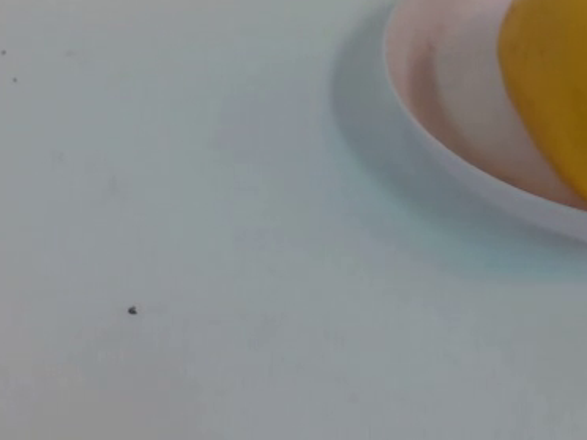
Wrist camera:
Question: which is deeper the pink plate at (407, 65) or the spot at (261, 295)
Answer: the pink plate at (407, 65)

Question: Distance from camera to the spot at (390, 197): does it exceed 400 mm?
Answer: no

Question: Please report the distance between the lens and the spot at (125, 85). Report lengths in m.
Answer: 0.358 m

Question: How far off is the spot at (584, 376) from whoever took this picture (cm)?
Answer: 25.3 cm

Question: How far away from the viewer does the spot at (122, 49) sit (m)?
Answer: 0.375 m

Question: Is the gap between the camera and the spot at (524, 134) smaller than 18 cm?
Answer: no

